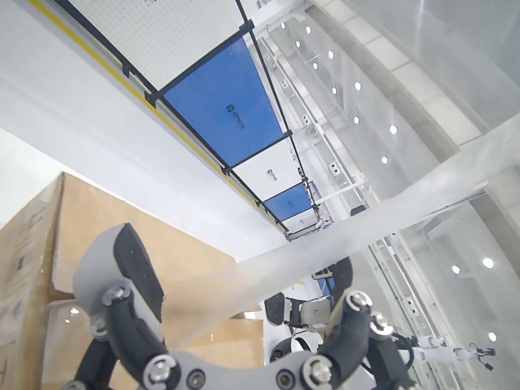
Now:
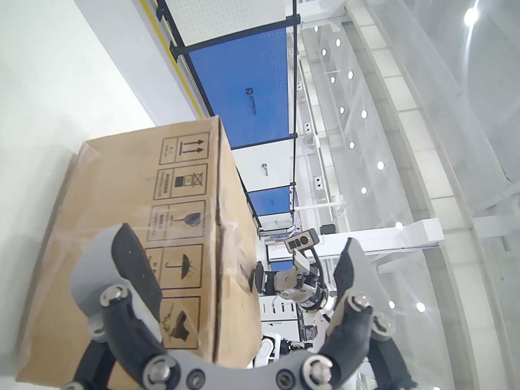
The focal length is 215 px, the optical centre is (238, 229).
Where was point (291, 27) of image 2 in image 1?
[248, 34]
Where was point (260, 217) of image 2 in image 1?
[284, 222]
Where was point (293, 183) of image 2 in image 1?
[305, 179]
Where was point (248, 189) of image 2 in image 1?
[262, 198]
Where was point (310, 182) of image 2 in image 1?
[326, 170]
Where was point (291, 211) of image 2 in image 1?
[313, 206]
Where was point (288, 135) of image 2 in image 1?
[283, 135]
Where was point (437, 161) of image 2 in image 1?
[451, 105]
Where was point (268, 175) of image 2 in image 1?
[277, 179]
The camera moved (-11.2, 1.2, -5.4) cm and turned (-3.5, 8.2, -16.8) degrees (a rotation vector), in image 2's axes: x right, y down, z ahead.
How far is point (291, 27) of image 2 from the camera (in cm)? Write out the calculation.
Match in image 1: (248, 34)
Lens distortion: too large to triangulate
Depth ≈ 165.8 cm
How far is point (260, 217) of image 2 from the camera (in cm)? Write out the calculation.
Match in image 1: (284, 222)
Lens distortion: small
Without the rotation = (284, 222) rotated by (3.5, -8.2, 16.8) degrees = (255, 218)
Parallax in x = 255 − 260 = -5 px, too small to triangulate
Depth ≈ 489.9 cm
